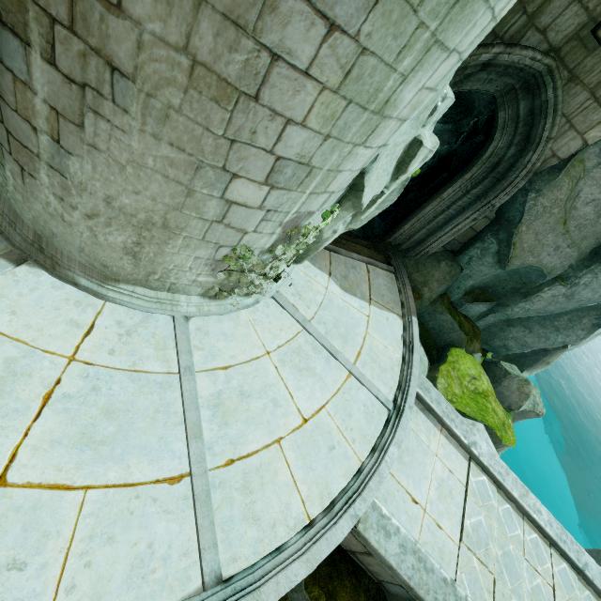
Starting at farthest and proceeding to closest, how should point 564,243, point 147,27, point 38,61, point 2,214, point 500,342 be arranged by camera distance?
point 500,342
point 564,243
point 2,214
point 38,61
point 147,27

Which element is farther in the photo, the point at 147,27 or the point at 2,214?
the point at 2,214

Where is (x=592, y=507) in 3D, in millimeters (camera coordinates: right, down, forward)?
(27336, 19412, 28172)

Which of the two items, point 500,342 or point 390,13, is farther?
point 500,342

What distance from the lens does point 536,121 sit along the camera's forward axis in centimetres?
661

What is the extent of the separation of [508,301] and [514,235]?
2833mm

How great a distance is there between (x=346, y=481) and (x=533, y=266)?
799 cm

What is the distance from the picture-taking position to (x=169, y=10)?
2.16 m

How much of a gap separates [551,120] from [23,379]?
10.5 metres

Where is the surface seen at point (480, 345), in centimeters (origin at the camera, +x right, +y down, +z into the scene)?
(643, 160, 1075)

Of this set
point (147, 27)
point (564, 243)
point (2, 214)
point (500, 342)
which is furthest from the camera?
point (500, 342)

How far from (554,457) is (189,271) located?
30167 millimetres

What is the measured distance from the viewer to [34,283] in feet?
13.9

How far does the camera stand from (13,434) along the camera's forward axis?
134 inches

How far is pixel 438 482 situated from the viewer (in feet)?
21.8

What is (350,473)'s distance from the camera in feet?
18.0

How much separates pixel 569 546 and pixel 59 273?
505 inches

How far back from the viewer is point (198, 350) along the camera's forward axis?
5.04 meters

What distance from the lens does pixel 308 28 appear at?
2281 millimetres

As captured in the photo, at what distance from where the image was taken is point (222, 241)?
4188mm

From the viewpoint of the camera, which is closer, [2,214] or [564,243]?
[2,214]

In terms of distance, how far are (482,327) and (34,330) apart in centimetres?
1273

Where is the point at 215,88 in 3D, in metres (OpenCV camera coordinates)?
(-0.72, -1.80, 2.55)
